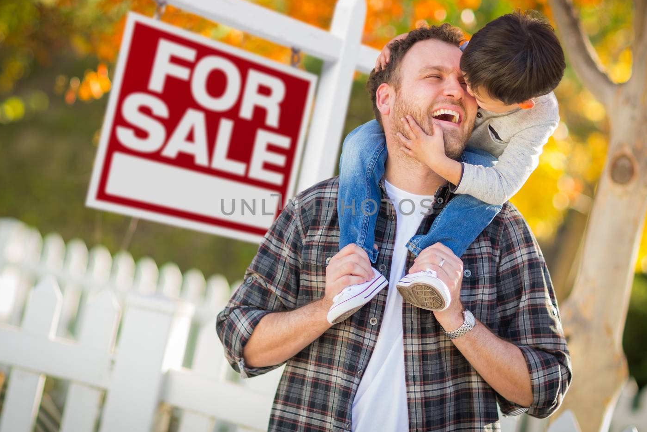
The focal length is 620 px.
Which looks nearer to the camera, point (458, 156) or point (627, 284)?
point (458, 156)

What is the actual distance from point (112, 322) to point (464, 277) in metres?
1.46

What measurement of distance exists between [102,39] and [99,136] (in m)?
2.96

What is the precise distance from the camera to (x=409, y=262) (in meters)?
1.94

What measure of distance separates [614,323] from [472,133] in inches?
64.9

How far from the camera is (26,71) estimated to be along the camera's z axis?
1012 cm

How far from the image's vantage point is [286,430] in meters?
1.91

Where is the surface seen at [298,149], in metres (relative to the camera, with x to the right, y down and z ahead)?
(-0.12, -0.33, 3.04)

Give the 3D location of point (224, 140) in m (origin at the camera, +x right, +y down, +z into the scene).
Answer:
(-0.46, -0.35, 2.91)

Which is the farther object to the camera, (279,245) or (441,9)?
(441,9)

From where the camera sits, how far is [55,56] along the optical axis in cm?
1016

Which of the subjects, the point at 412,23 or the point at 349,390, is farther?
the point at 412,23

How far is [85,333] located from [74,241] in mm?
2508

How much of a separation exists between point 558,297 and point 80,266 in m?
6.09

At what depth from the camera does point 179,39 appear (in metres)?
2.78

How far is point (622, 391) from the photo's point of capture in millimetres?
4811

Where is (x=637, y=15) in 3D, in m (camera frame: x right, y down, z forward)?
(1.57, -1.00, 3.09)

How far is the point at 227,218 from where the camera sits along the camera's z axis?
2945 millimetres

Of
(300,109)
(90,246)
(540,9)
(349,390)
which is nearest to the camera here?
(349,390)

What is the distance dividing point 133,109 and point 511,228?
172cm

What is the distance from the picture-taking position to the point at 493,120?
1945 mm

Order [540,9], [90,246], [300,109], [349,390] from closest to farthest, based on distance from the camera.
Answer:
1. [349,390]
2. [300,109]
3. [540,9]
4. [90,246]

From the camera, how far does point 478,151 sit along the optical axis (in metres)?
1.99
